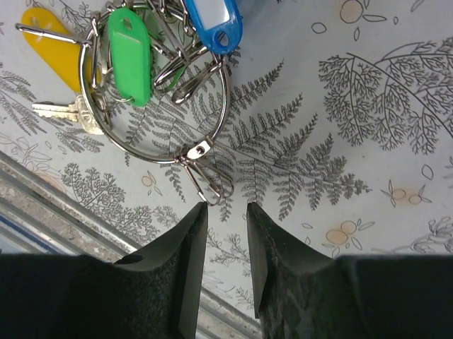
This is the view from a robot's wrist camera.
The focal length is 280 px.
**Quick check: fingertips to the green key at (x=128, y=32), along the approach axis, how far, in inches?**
roughly 1.9 inches

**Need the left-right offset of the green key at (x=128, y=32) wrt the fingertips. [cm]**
left: 4.5 centimeters

